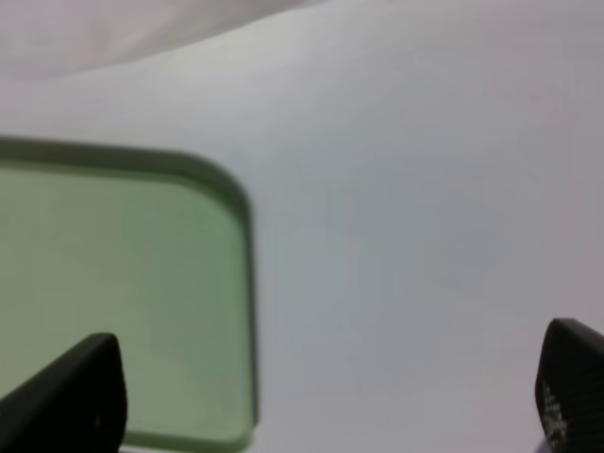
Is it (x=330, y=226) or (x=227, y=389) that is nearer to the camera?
(x=330, y=226)

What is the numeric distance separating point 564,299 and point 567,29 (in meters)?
0.142

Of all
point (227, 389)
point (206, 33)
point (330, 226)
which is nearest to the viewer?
point (206, 33)

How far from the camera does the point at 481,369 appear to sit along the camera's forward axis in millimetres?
320

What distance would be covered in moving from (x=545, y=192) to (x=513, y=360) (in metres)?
0.110

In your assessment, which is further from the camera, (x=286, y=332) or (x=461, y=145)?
(x=286, y=332)

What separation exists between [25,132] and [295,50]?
4.12 inches

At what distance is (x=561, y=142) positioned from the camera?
0.226m

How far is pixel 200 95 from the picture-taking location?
0.202 metres

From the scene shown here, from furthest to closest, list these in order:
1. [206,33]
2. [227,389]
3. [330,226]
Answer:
[227,389]
[330,226]
[206,33]

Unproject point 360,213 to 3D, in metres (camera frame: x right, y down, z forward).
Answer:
(0.023, -0.007, 0.247)

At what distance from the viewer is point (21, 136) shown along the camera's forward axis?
0.213 metres

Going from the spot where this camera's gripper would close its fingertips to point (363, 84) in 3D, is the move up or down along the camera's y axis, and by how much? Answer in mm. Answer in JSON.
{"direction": "up", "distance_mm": 81}

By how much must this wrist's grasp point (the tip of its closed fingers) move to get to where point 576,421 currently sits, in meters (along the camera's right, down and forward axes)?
(0.046, 0.005, -0.017)

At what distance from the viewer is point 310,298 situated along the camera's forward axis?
285 mm

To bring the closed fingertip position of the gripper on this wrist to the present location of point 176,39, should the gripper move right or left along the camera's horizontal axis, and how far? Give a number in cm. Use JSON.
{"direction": "left", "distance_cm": 4.6}

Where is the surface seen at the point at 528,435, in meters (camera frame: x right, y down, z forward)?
(0.134, 0.124, 0.349)

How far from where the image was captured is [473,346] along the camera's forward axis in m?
0.309

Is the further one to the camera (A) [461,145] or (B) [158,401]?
(B) [158,401]

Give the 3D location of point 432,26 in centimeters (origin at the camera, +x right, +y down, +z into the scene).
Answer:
(4.1, -6.6, 18.7)

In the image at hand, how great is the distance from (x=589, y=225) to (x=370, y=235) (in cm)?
9.6

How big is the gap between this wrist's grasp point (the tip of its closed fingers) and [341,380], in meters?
0.214

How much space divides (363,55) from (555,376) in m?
0.122

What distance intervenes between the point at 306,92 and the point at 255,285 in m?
0.107

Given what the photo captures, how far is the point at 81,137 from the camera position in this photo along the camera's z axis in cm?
21.4

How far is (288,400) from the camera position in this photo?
0.342m

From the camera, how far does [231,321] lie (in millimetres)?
292
